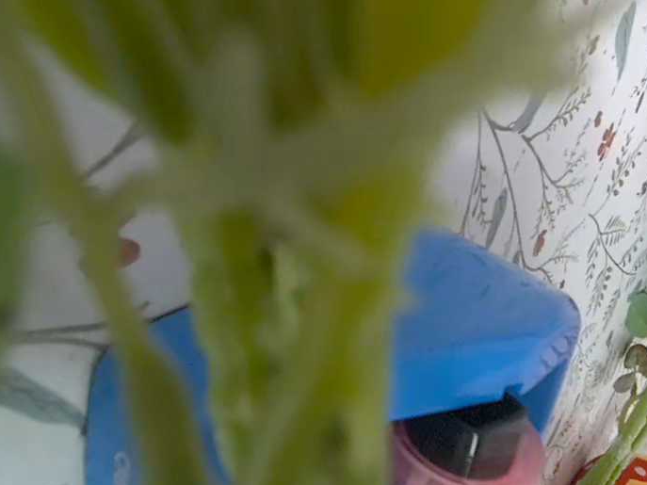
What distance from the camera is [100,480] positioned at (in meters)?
0.114

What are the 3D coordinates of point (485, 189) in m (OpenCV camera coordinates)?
(0.052, -0.016, 0.206)

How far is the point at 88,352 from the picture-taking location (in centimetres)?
10.5

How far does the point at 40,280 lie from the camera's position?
0.304ft

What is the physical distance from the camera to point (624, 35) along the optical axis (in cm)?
25.3

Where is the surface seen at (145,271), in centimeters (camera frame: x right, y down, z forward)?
(-3.1, 0.5, 10.8)

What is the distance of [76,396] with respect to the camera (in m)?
0.106

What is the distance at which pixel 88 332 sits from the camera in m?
0.103

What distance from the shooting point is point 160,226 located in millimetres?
109

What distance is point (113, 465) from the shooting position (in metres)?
0.112

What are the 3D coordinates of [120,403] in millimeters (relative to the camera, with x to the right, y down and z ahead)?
(-35, 26, 107)

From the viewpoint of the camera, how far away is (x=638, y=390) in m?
0.474
